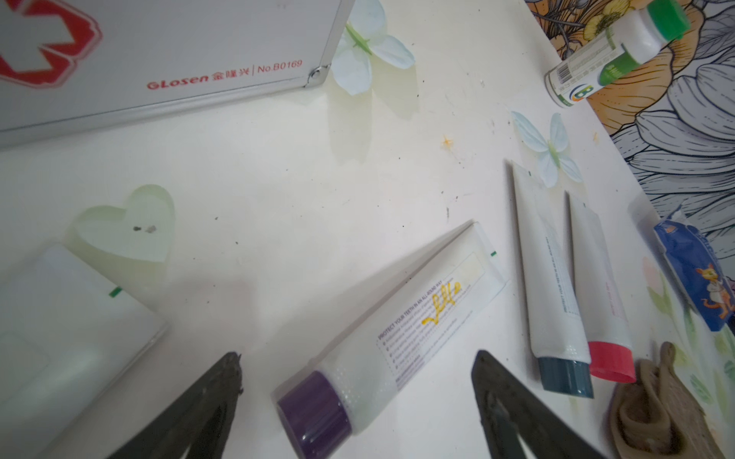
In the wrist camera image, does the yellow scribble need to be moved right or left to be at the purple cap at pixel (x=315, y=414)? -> left
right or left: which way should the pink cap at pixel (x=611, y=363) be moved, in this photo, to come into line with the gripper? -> left
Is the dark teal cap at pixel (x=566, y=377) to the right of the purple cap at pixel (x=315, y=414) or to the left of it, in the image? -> right
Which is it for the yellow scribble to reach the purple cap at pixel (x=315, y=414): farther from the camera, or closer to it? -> closer
